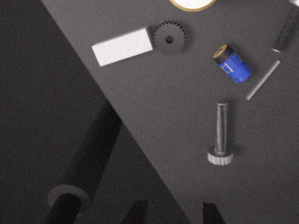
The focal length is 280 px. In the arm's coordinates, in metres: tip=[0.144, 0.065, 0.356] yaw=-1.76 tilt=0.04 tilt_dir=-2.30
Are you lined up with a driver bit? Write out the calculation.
Driver bit: at (263, 79)
Spot straight below the gripper: (176, 50)
Offset right in the picture ≈ 0.152 m
Offset up in the picture ≈ -0.050 m
Picture right, in the arm's axes = (cos(yaw), sin(yaw)) = (cos(-1.76), sin(-1.76)) = (-0.188, -0.982)
Picture up, in the arm's axes = (-sin(yaw), cos(yaw)) = (0.982, -0.188)
Move = offset right × picture right + offset up × picture up = 0.152 × (-0.188, -0.982) + (-0.050) × (0.982, -0.188) = (-0.078, -0.140) m
New position = tip + move = (0.144, 0.065) + (-0.078, -0.140) = (0.066, -0.075) m
Length of the move = √((-0.078)² + (-0.140)²) = 0.160 m
Lined up (within 0.02 m)? 0.160 ≥ 0.02, so no
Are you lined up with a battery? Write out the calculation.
Battery: at (232, 63)
Spot straight below the gripper: (176, 50)
Offset right in the picture ≈ 0.090 m
Offset up in the picture ≈ -0.016 m
Picture right, in the arm's axes = (cos(yaw), sin(yaw)) = (cos(-1.76), sin(-1.76)) = (-0.188, -0.982)
Picture up, in the arm's axes = (-sin(yaw), cos(yaw)) = (0.982, -0.188)
Move = offset right × picture right + offset up × picture up = 0.090 × (-0.188, -0.982) + (-0.016) × (0.982, -0.188) = (-0.033, -0.085) m
New position = tip + move = (0.144, 0.065) + (-0.033, -0.085) = (0.111, -0.020) m
Length of the move = √((-0.033)² + (-0.085)²) = 0.091 m
Lined up (within 0.02 m)? 0.091 ≥ 0.02, so no
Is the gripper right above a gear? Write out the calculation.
Gear: at (166, 44)
Spot straight below the gripper: (176, 50)
Offset right in the picture ≈ -0.016 m
Offset up in the picture ≈ 0.009 m
Picture right, in the arm's axes = (cos(yaw), sin(yaw)) = (cos(-1.76), sin(-1.76)) = (-0.188, -0.982)
Picture up, in the arm's axes = (-sin(yaw), cos(yaw)) = (0.982, -0.188)
Move = offset right × picture right + offset up × picture up = -0.016 × (-0.188, -0.982) + 0.009 × (0.982, -0.188) = (0.012, 0.014) m
New position = tip + move = (0.144, 0.065) + (0.012, 0.014) = (0.156, 0.079) m
Length of the move = √(0.012² + 0.014²) = 0.018 m
Lined up (within 0.02 m)? 0.018 < 0.02, so yes
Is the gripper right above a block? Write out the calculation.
Block: at (123, 46)
Spot straight below the gripper: (176, 50)
Offset right in the picture ≈ -0.084 m
Offset up in the picture ≈ 0.006 m
Picture right, in the arm's axes = (cos(yaw), sin(yaw)) = (cos(-1.76), sin(-1.76)) = (-0.188, -0.982)
Picture up, in the arm's axes = (-sin(yaw), cos(yaw)) = (0.982, -0.188)
Move = offset right × picture right + offset up × picture up = -0.084 × (-0.188, -0.982) + 0.006 × (0.982, -0.188) = (0.022, 0.081) m
New position = tip + move = (0.144, 0.065) + (0.022, 0.081) = (0.166, 0.146) m
Length of the move = √(0.022² + 0.081²) = 0.084 m
Lined up (within 0.02 m)? 0.084 ≥ 0.02, so no
